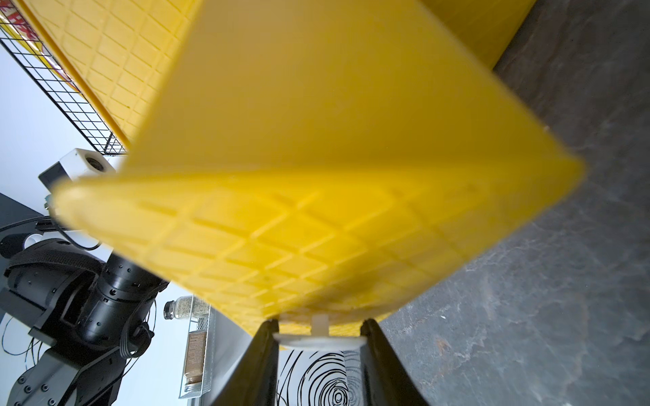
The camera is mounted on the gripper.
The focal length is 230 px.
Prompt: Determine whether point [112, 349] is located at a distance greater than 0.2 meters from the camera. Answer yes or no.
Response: yes

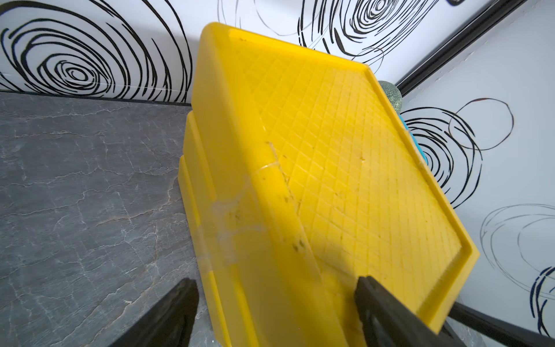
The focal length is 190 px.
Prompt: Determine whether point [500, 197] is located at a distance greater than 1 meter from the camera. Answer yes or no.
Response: no

